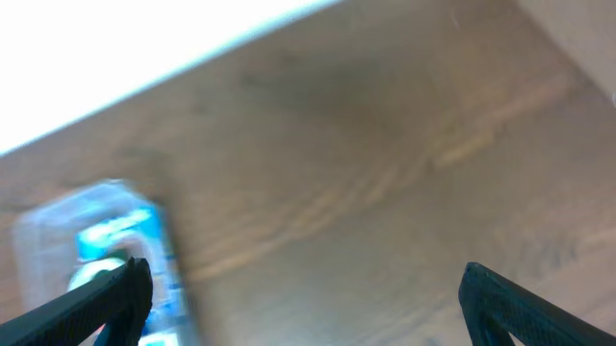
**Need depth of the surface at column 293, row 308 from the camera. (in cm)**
about 40.9 centimetres

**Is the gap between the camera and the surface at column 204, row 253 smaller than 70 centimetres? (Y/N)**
Y

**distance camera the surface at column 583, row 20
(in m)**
about 0.441 metres

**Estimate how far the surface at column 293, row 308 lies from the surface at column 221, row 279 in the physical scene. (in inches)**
about 4.2 inches

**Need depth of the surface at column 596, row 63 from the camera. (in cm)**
about 45.0 centimetres

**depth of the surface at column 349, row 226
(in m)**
about 0.433 metres

